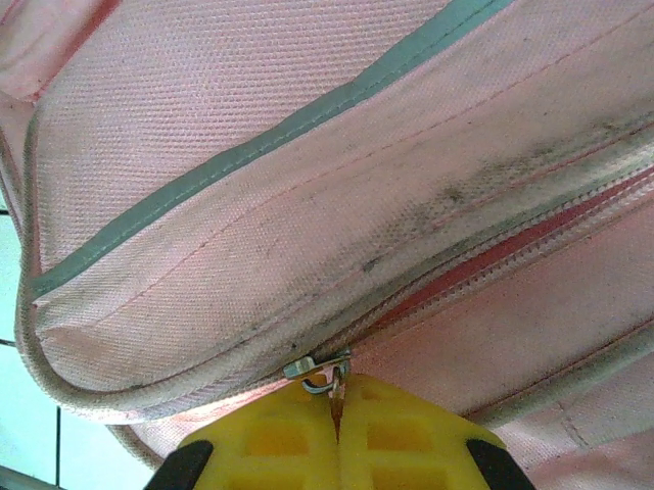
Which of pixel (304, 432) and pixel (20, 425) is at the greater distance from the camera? Pixel (20, 425).
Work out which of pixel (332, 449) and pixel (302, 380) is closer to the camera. Pixel (332, 449).
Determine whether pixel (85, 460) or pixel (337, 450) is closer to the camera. Pixel (337, 450).
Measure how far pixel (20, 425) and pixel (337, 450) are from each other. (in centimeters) Approximately 35.3 centimetres.
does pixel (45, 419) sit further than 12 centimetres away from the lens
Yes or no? Yes.
